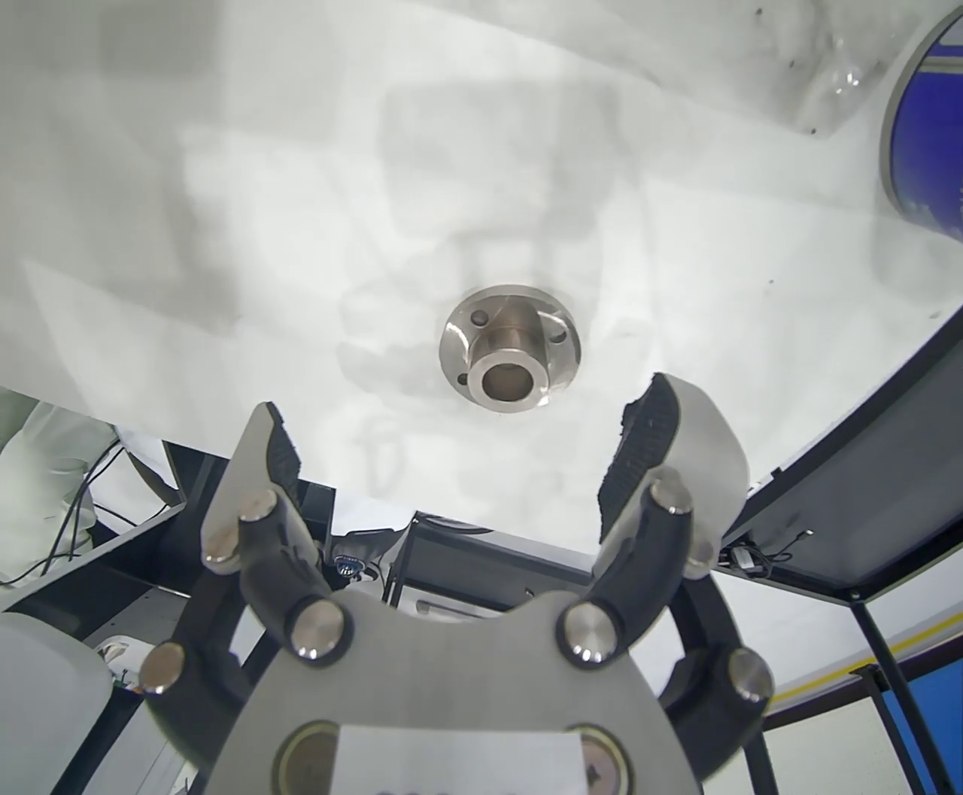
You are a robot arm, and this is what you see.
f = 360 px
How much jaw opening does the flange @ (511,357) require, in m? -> 0.057 m
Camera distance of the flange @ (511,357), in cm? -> 12.5 cm
